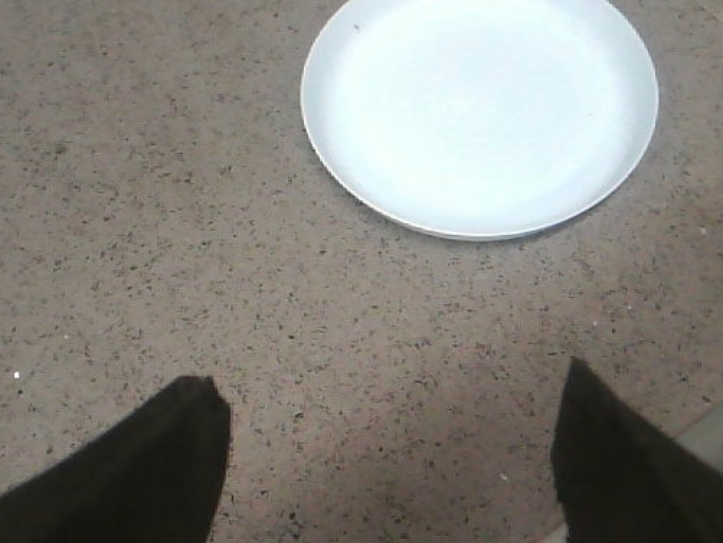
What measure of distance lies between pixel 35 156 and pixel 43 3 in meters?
0.118

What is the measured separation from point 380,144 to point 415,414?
143mm

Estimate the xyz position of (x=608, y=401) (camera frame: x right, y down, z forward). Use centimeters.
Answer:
(3.5, 1.9, 10.0)

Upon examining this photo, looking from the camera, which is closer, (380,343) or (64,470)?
(64,470)

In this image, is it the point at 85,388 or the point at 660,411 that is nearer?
the point at 660,411

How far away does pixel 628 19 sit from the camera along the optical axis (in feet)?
1.322

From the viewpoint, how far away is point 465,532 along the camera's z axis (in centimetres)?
28.5

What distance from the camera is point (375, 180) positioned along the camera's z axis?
1.176 feet

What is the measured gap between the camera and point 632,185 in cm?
35.3

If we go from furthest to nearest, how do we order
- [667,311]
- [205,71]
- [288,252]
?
[205,71] → [288,252] → [667,311]

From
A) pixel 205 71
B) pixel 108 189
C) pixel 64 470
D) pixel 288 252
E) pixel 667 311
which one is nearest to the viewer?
pixel 64 470

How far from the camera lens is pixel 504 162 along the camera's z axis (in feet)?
1.181

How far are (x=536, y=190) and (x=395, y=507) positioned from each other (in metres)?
0.167

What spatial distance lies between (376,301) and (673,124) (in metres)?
0.185

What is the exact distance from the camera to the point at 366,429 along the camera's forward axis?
0.307 m

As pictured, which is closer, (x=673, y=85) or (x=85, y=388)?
(x=85, y=388)

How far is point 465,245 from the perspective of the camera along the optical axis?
0.344 meters

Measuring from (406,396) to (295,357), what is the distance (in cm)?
5.4

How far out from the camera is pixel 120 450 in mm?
89

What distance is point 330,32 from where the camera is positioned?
15.40 inches

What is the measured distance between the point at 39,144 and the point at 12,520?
360 millimetres

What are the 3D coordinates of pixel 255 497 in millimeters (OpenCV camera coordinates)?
(-44, 94, 298)

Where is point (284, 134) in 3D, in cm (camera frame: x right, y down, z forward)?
(-4.2, -7.4, 38.4)
